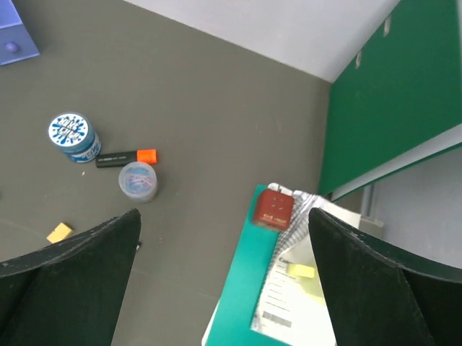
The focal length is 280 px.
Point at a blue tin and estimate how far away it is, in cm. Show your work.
Pixel: (71, 132)
Opposite edges: (56, 116), (95, 156)
Span in the image = √((95 - 56)² + (156 - 116)²) = 56 px
True span ≈ 8.9 cm
Depth = focal length × true span / span in the image = 280 × 8.9 / 56 = 44.5 cm
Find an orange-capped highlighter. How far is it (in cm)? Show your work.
Pixel: (116, 158)
Opposite edges: (95, 160), (156, 156)
Span in the image = √((156 - 95)² + (160 - 156)²) = 61 px
True span ≈ 10.7 cm
Depth = focal length × true span / span in the image = 280 × 10.7 / 61 = 49.1 cm
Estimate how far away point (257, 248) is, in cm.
50.7
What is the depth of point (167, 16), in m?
0.64
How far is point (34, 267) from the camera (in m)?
0.07
